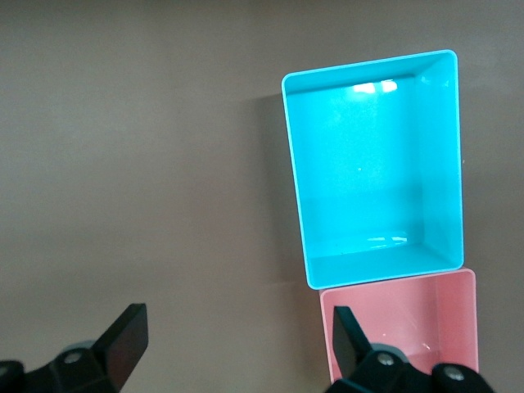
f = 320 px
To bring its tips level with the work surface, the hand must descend 40.3 cm.
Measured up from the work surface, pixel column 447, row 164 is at 7.6 cm.
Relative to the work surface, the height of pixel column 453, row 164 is 8.9 cm.
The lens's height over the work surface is 55.5 cm.
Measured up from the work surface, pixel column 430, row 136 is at 3.4 cm.
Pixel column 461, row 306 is 6.5 cm above the work surface.
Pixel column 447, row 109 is 8.0 cm above the work surface.
